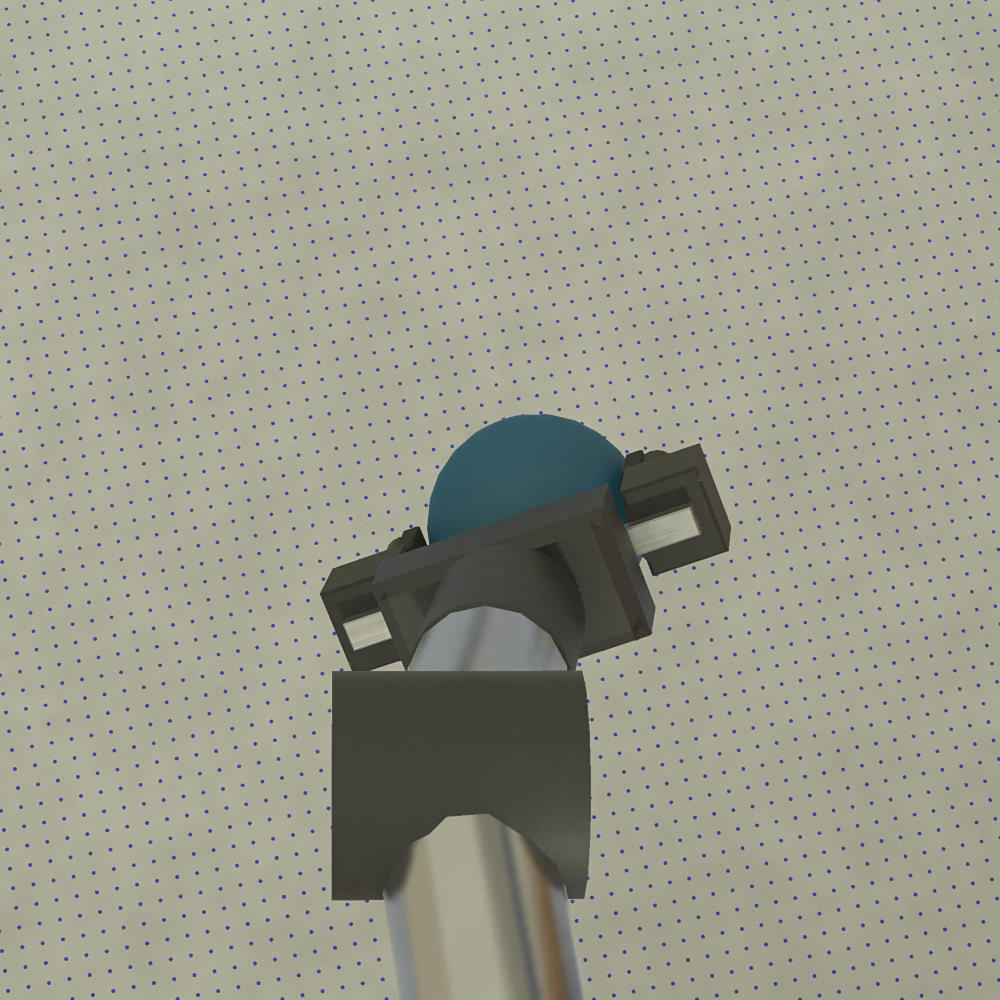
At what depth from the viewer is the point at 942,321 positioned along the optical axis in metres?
1.955

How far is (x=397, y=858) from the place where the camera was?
2.225 feet

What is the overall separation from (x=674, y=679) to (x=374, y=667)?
1.002m

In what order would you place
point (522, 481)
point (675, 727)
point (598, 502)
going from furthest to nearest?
point (675, 727)
point (522, 481)
point (598, 502)

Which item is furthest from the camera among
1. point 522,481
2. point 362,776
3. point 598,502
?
point 522,481

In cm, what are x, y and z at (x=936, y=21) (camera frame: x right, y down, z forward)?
(29.9, -32.8, 203.5)

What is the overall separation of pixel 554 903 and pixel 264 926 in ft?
3.731

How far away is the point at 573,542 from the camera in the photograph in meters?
0.812

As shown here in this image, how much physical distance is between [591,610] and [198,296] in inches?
45.23

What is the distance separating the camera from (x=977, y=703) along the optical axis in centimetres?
186.2

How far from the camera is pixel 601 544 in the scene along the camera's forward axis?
81.2cm

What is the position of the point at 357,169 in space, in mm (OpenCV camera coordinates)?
(-95, -219, 1971)

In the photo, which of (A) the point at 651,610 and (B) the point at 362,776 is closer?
(B) the point at 362,776

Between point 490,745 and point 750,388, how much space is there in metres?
1.270

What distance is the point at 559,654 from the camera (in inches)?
30.02

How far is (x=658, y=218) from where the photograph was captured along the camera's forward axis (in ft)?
6.465

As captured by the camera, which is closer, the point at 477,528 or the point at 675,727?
the point at 477,528

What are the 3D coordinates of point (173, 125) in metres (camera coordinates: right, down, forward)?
(-0.217, -0.249, 1.976)

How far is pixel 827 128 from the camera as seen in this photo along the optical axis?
2001 mm

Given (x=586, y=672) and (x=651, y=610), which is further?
(x=586, y=672)

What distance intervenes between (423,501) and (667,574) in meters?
0.162

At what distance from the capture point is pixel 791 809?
1.832 metres

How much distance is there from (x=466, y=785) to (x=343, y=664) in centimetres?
117.9
